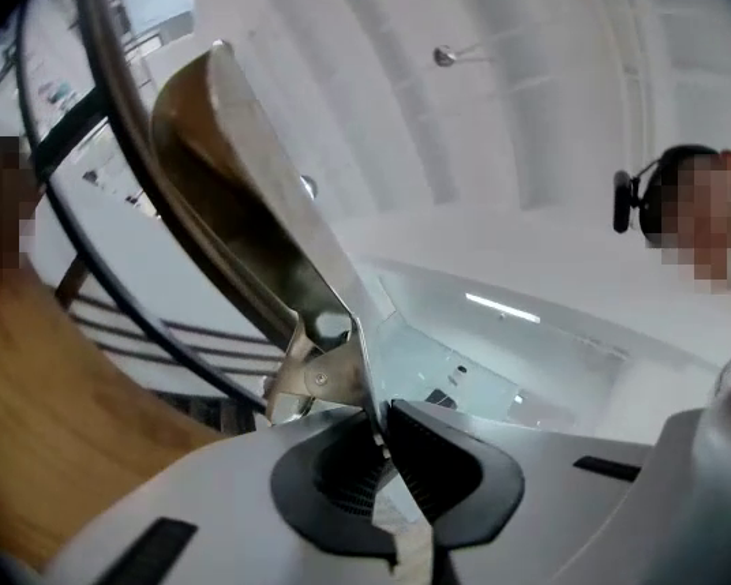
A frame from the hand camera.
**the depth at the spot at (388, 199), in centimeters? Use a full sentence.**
From the viewpoint of this photo, the spot at (388, 199) is 403.5 cm away.

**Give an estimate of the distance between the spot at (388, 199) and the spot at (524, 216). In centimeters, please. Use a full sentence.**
The actual distance between the spot at (388, 199) and the spot at (524, 216) is close to 277.6 cm.

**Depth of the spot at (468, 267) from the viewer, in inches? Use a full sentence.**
The estimated depth of the spot at (468, 267) from the camera is 66.8 in.

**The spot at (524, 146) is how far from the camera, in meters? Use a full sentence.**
In camera coordinates, the spot at (524, 146) has a depth of 1.565 m.

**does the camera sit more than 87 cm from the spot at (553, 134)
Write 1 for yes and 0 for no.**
1

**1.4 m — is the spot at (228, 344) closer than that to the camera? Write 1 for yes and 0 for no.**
0

